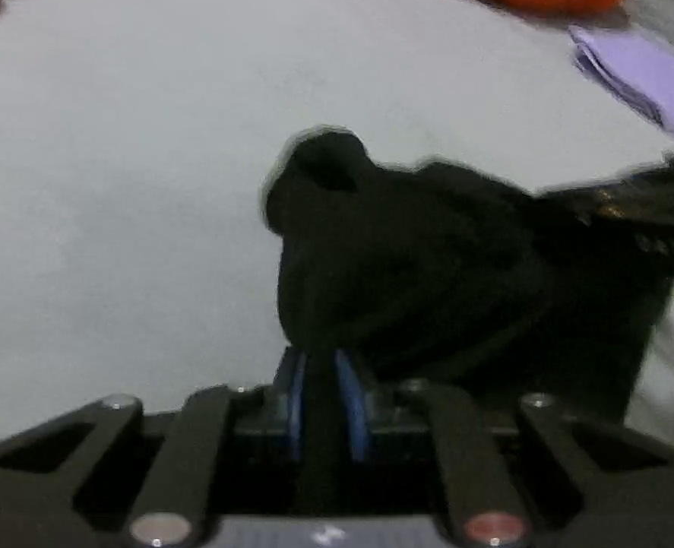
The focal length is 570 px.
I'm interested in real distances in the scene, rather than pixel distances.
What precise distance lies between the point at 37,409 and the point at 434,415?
0.155 metres

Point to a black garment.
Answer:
(430, 268)

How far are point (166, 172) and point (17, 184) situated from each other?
0.269ft

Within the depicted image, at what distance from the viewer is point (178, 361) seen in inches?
8.31

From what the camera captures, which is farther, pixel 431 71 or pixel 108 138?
pixel 431 71

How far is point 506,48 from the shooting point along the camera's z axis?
525mm

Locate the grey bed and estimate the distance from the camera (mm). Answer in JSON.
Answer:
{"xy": [88, 162], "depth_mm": 284}

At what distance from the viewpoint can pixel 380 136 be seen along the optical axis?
355 millimetres

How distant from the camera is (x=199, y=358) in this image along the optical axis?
21.4cm

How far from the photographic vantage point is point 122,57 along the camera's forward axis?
14.75 inches

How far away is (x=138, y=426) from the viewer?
0.093m

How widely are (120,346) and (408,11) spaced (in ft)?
1.573

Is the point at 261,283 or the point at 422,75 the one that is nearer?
the point at 261,283

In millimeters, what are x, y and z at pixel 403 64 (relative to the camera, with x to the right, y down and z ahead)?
(55, -171, 443)

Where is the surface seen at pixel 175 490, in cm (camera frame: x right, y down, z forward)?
(-2.1, 2.9, 6.9)

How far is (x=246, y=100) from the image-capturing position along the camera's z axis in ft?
1.174

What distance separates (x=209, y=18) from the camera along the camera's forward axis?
449 mm

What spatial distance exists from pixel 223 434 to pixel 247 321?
0.146m

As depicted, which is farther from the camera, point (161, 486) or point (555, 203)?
point (555, 203)
